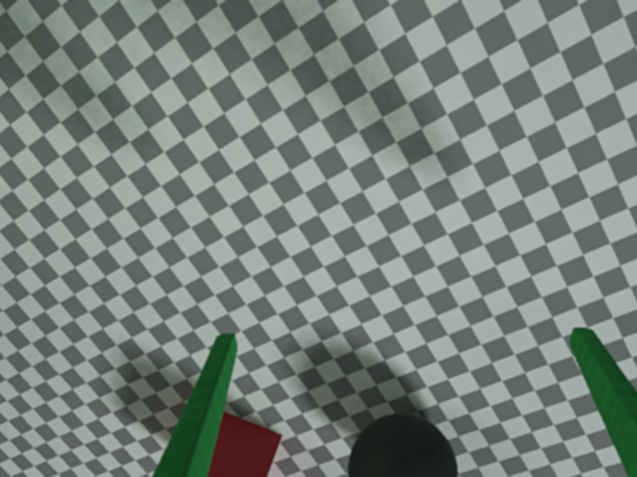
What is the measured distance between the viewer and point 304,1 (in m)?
0.15

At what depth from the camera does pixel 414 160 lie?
15.8 centimetres

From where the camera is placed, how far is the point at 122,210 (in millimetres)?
188

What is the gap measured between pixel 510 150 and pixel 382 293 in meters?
0.07

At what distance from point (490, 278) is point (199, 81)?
115 mm

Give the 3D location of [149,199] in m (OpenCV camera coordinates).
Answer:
(-0.059, -0.014, 0.184)

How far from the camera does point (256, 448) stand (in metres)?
0.20

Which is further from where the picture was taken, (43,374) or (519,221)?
(43,374)

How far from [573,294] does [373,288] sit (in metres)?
0.07

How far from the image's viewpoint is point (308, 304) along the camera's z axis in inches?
7.35

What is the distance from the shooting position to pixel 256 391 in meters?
0.21

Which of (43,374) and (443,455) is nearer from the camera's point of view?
(443,455)

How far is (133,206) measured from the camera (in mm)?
186

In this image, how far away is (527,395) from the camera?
0.18 m

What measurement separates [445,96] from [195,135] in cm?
8.1

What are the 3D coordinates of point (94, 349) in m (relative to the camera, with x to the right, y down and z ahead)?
(-0.092, 0.046, 0.217)
